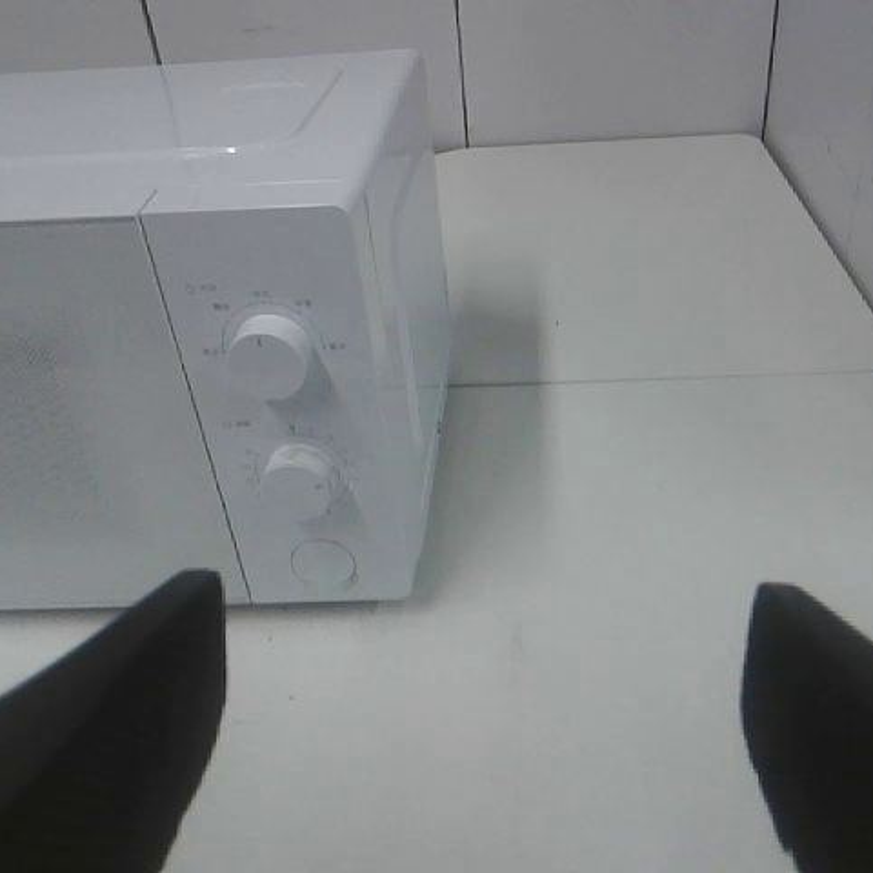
The numbered dial at pixel x=271, y=346 lies ahead of the gripper tips, along the gripper axis, by 11.2 inches.
With respect to the fingers, the numbered dial at pixel x=271, y=346 is located on the left.
Laterally, the round button at pixel x=321, y=562 lies away from the gripper tips by 3.4 inches left.
